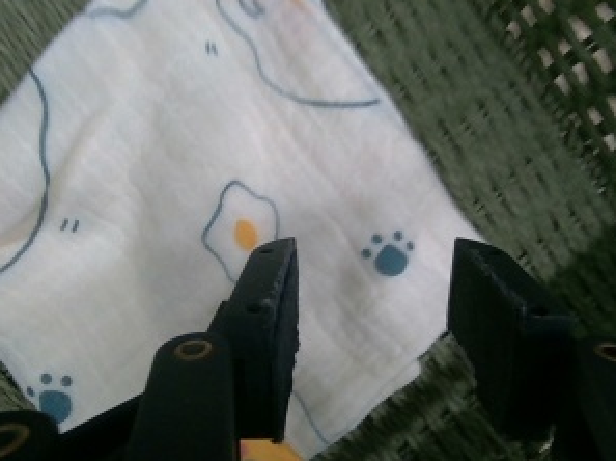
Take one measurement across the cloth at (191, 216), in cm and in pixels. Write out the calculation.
Physical size ≈ 15.1 cm
Endpoints: (41, 58), (372, 408)
Apparent size = √((372 − 41)² + (408 − 58)²) = 482 px
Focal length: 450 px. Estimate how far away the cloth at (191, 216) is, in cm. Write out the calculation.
Depth = focal length × physical size / apparent size = 450 × 15.1 / 482 = 14.1 cm
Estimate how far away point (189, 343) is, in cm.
7.1
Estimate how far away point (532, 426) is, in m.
0.075
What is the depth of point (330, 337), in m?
0.148
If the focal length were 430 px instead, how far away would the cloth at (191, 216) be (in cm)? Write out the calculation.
Depth = focal length × physical size / apparent size = 430 × 15.1 / 482 = 13.5 cm
